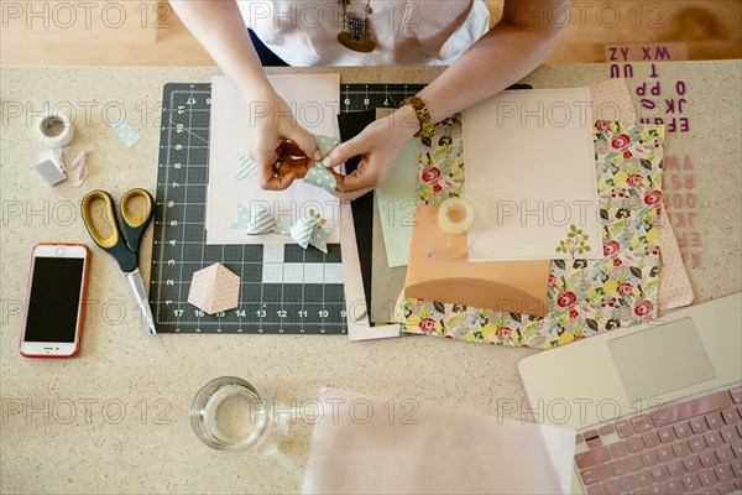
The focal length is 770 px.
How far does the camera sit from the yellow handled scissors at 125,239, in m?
roughly 0.951 m
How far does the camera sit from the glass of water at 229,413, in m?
roughly 0.903 m
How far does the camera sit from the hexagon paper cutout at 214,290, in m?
roughly 0.937 m
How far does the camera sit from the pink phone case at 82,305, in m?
roughly 0.932 m
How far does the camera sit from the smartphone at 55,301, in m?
roughly 0.933 m
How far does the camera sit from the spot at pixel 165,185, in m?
roughly 0.973 m
